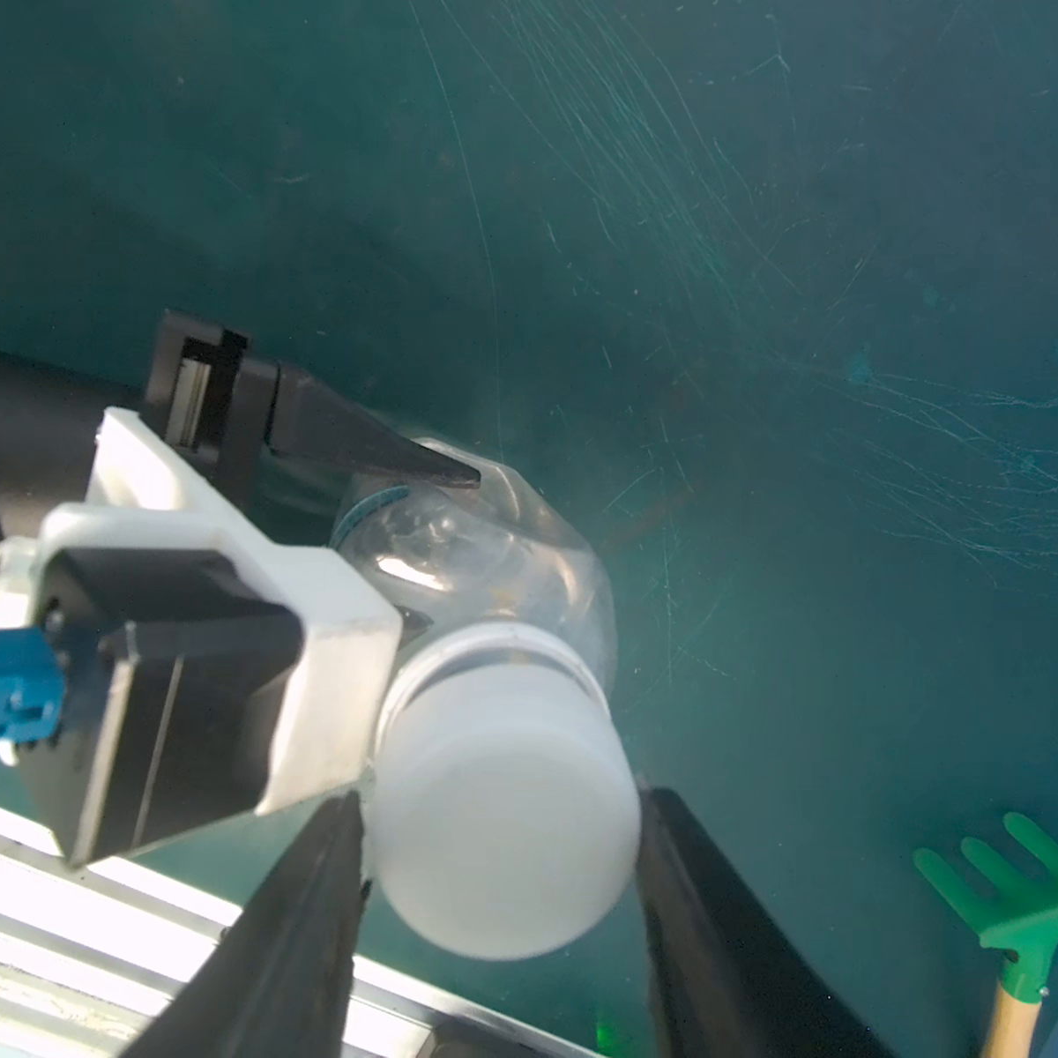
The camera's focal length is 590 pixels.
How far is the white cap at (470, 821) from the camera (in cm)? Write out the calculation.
Physical span ≈ 4.0 cm
Endpoints: (371, 852), (630, 774)
Span in the image = sqrt((630 - 371)^2 + (852 - 774)^2) = 270 px
Depth = focal length * physical span / span in the image = 590 * 4.0 / 270 = 8.7 cm
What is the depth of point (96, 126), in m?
0.211
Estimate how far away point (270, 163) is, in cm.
22.3
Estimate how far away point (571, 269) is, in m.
0.247
